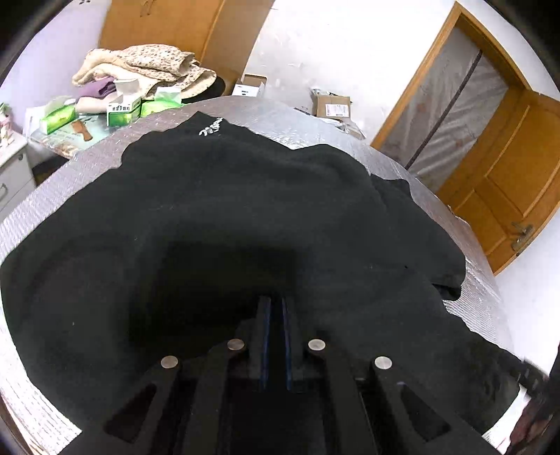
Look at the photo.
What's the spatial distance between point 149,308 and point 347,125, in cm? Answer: 122.3
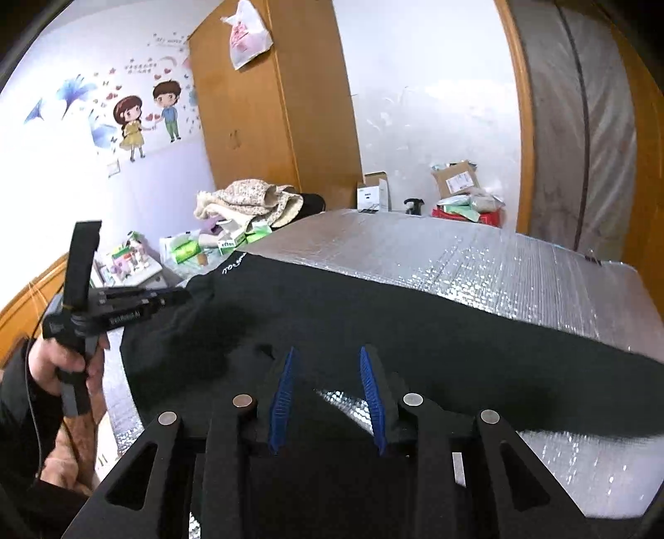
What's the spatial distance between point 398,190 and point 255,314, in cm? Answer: 133.2
